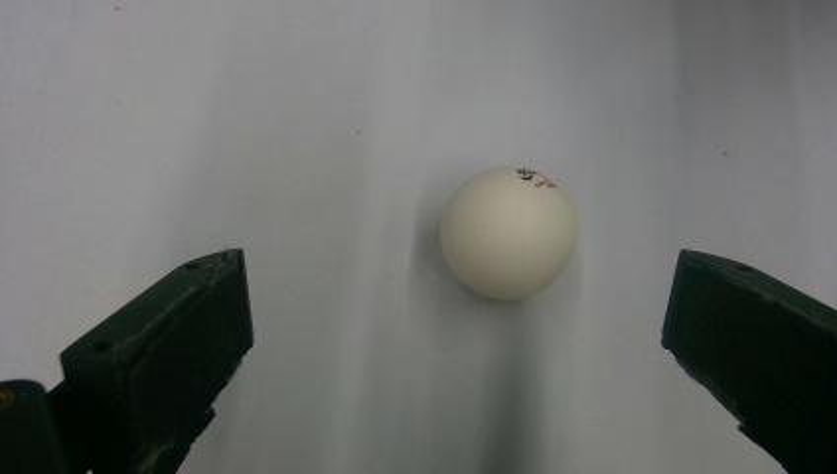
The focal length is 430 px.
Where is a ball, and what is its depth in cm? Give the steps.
Location: (508, 232)
Opposite edges: (441, 233), (575, 233)
Size in the image = 575 - 441 = 134 px
Actual size ≈ 3.8 cm
Depth = focal length · actual size / size in the image = 430 · 3.8 / 134 = 12.2 cm
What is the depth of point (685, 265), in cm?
7.3
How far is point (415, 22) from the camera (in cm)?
18.0
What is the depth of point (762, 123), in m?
0.16
